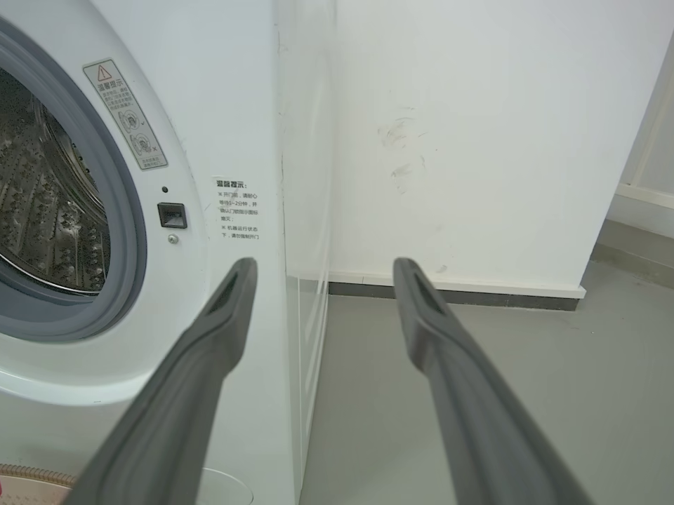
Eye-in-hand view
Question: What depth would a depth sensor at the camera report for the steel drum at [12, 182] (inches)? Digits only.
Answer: 22.5

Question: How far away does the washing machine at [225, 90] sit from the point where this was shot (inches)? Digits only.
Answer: 8.7

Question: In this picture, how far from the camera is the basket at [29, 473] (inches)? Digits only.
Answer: 15.7

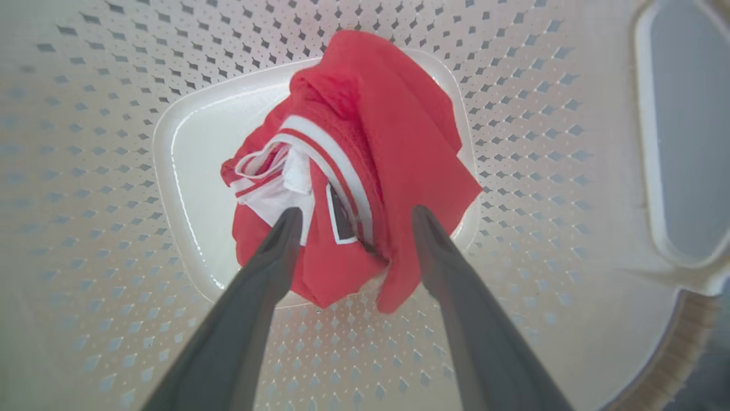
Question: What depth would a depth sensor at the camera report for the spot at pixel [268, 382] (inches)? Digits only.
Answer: 6.8

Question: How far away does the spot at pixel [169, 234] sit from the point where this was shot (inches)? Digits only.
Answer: 8.3

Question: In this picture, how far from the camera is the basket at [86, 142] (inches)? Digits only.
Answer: 6.2

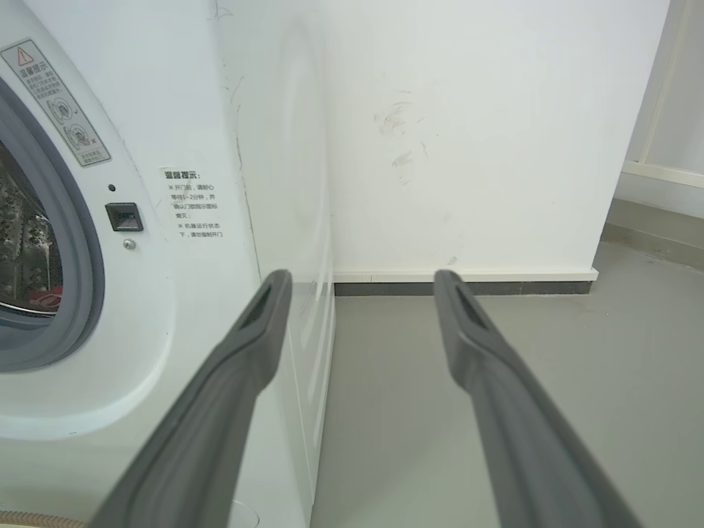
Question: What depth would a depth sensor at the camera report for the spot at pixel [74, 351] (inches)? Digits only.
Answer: 13.7

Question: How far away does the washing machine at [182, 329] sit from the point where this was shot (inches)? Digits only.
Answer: 11.7

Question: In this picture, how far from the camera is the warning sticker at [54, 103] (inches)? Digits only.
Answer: 9.1

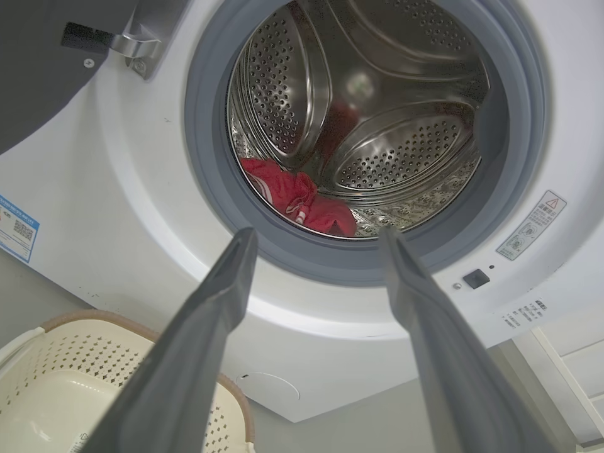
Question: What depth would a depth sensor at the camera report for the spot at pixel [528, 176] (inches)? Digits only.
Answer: 10.7

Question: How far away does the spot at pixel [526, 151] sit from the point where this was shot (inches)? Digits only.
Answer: 10.2

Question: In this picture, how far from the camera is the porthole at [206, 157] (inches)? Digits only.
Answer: 13.2

